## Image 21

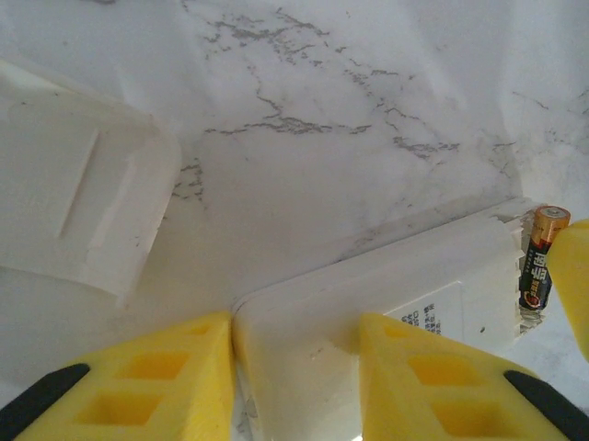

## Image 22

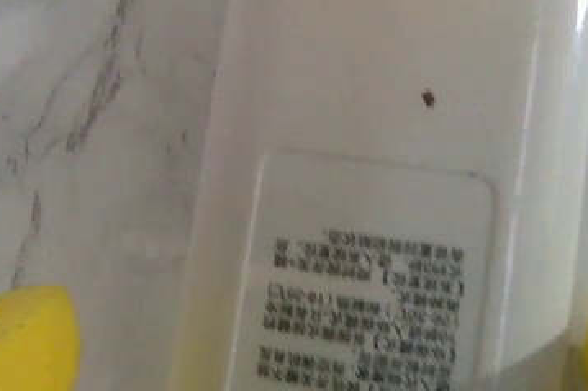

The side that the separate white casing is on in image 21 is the left.
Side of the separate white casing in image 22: right.
